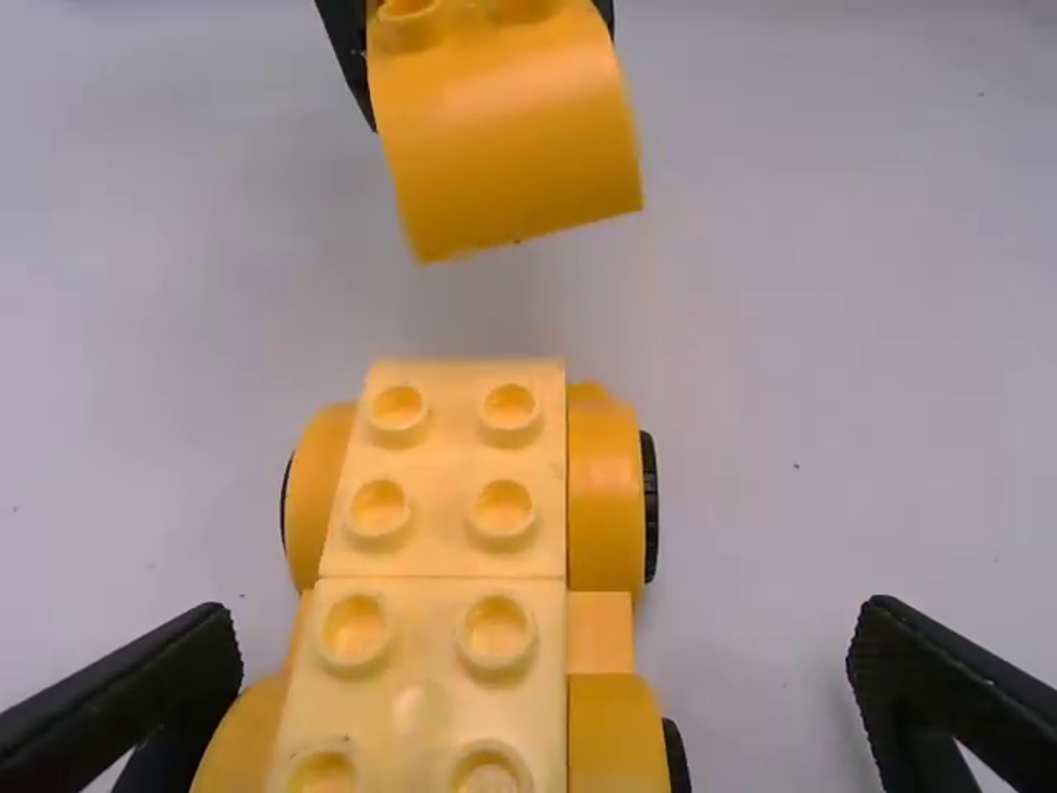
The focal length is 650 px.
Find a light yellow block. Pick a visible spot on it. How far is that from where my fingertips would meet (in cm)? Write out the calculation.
Where the fingertips would meet: at (546, 637), depth: about 9.5 cm
Light yellow block: at (453, 478), depth: about 9.1 cm
Ahead = object depth - fingertip depth = 9.1 - 9.5 = -0.4 cm
Right of the fingertips: about -1.3 cm
Down from the fingertips: about -2.4 cm
Total distance = sqrt(ahead^2 + right^2 + down^2) = sqrt((-0.4)^2 + (-1.3)^2 + (-2.4)^2) = 2.8 cm
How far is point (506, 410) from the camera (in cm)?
9.9
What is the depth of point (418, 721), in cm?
7.0
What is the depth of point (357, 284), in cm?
17.7
